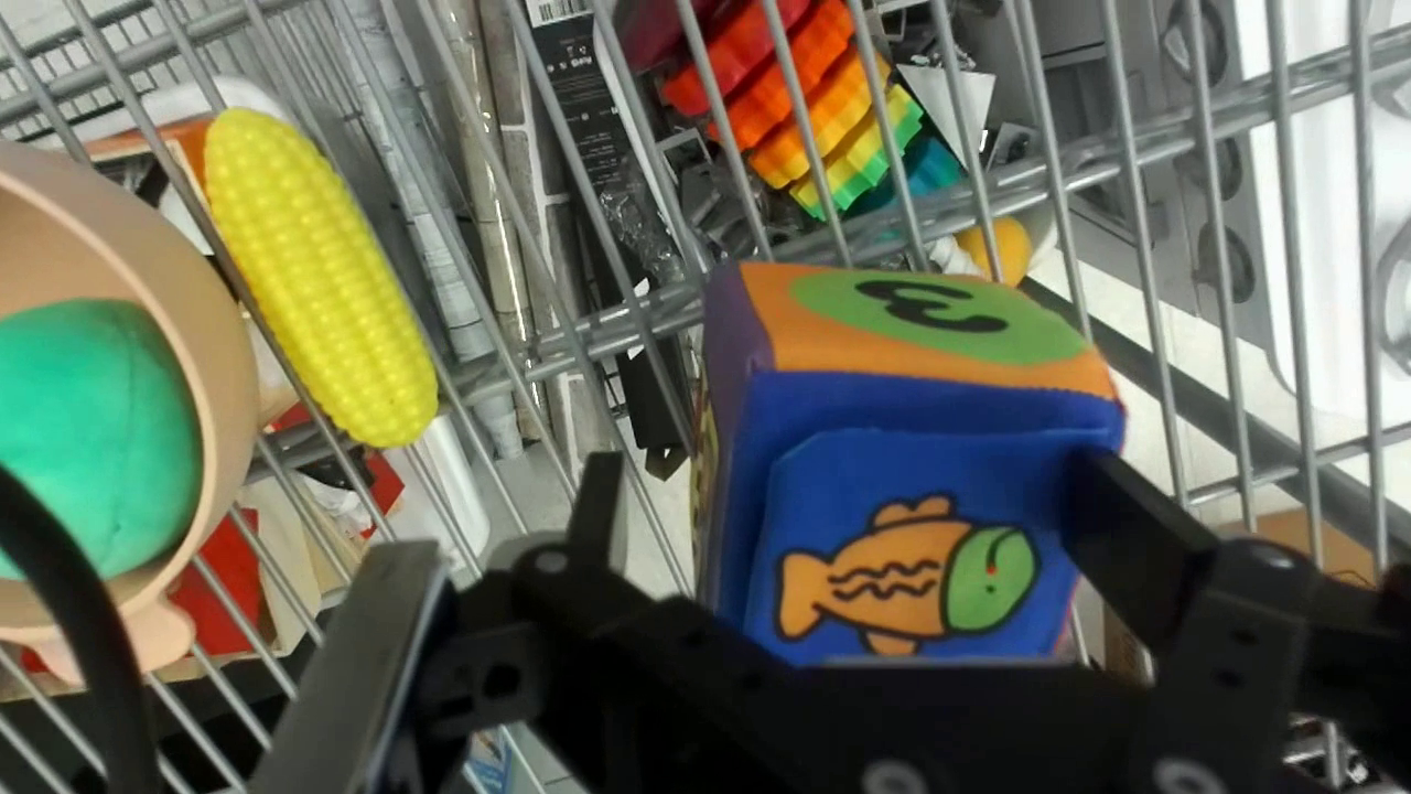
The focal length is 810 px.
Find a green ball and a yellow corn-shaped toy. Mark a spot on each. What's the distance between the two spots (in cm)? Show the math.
Green ball: at (100, 431), depth ≈ 17.8 cm
Yellow corn-shaped toy: at (287, 213), depth ≈ 19.2 cm
Gap in the image plane ≈ 6.1 cm
Depth gap = 19.2 - 17.8 = 1.4 cm
Straight-line distance = √(gap in the image plane² + depth gap²) = √(6.1² + 1.4²) = 6.3 cm
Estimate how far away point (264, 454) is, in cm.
24.3
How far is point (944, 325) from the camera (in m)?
0.175
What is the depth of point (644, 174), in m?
0.654
